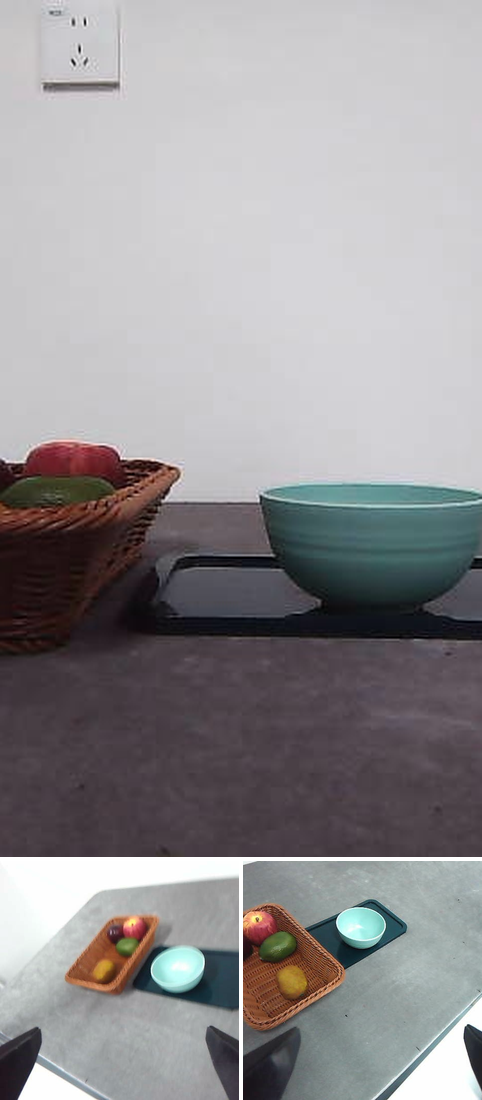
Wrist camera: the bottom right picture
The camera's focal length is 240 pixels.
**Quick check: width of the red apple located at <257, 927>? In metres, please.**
around 0.070 m

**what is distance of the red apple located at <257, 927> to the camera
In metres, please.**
around 0.503 m

